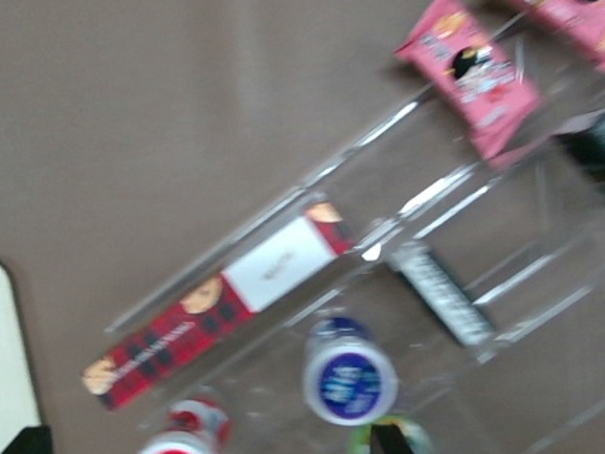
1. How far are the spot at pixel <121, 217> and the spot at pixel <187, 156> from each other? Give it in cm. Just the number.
8.8
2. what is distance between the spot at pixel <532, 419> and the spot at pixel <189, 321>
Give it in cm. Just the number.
34.4
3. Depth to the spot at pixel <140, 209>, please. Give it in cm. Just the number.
51.5
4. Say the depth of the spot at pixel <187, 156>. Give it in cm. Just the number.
51.2
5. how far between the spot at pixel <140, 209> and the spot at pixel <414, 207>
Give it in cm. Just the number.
25.7
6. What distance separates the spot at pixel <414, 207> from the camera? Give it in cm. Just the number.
51.5
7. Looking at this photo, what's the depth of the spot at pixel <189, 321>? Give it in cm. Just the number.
41.0
